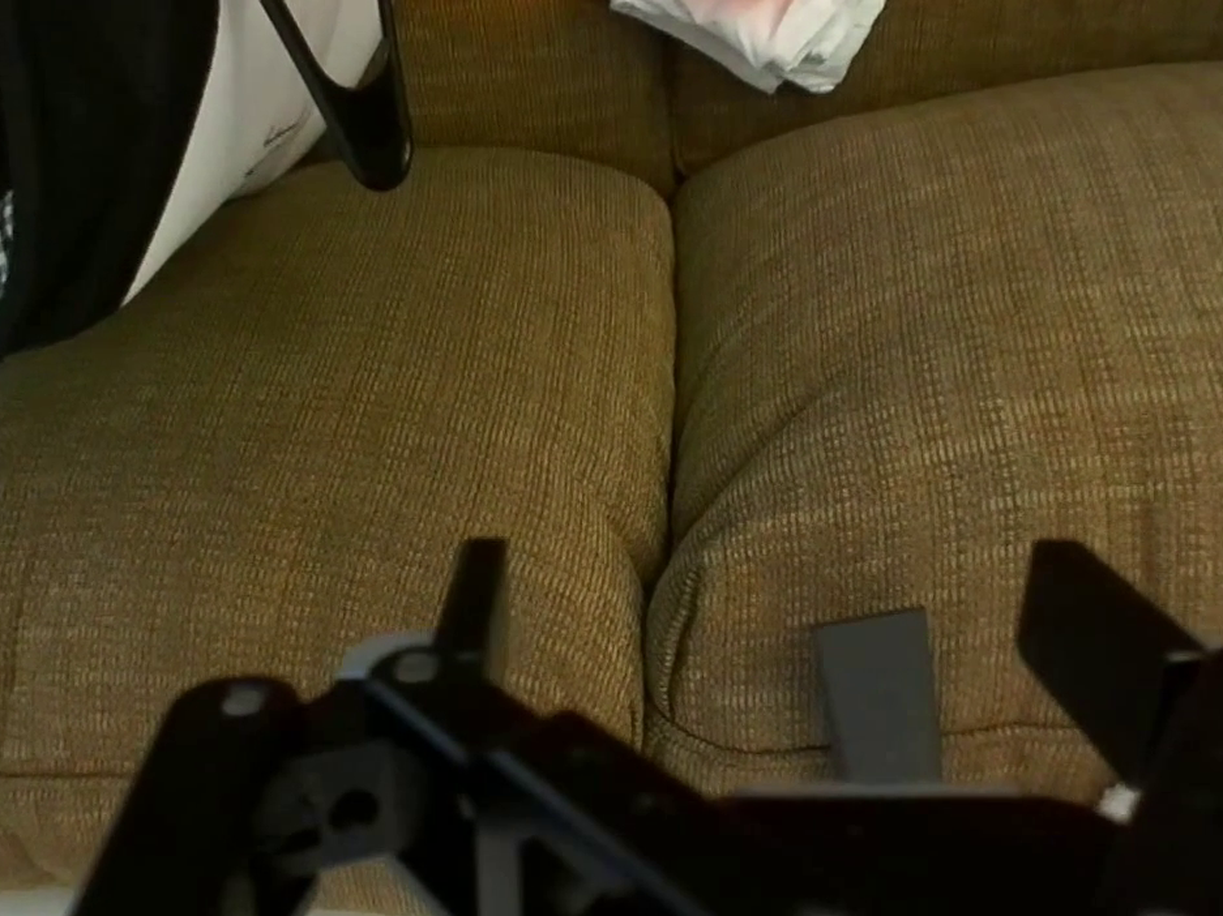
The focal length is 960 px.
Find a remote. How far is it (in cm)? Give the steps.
Pixel: (880, 698)
Opposite edges: (818, 709), (936, 697)
Apparent size = sqrt((936 - 818)**2 + (709 - 697)**2) = 119 px
Actual size ~ 5.0 cm
Distance from the camera = focal length * actual size / apparent size = 960 * 5.0 / 119 = 40.3 cm
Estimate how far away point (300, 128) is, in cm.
55.4
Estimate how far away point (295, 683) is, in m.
0.439
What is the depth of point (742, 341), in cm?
53.6
